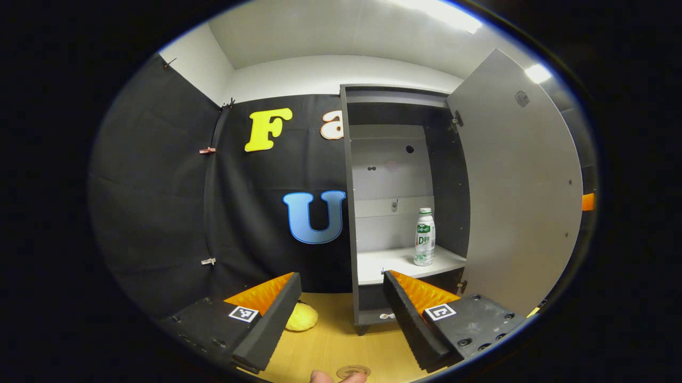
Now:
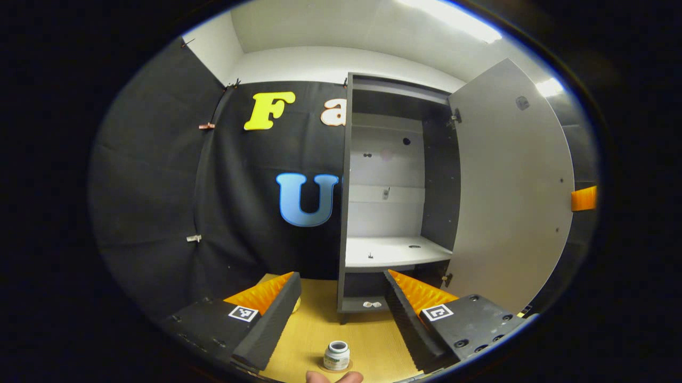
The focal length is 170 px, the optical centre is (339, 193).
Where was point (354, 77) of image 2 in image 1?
[346, 90]
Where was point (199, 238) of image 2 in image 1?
[213, 261]
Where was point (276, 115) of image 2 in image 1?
[275, 133]
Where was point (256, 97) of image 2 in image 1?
[252, 116]
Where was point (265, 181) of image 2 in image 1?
[272, 202]
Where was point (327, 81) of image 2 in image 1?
[323, 93]
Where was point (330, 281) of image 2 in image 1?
[345, 294]
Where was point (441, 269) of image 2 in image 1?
[457, 277]
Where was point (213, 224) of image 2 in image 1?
[226, 247]
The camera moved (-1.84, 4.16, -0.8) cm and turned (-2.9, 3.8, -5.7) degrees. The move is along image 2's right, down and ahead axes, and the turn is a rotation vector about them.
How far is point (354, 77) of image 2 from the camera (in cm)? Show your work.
Match in image 1: (346, 90)
Lens distortion: too large to triangulate
Depth by eye ≈ 45.2 cm
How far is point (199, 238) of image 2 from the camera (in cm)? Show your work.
Match in image 1: (213, 261)
Lens distortion: too large to triangulate
Depth by eye ≈ 65.8 cm
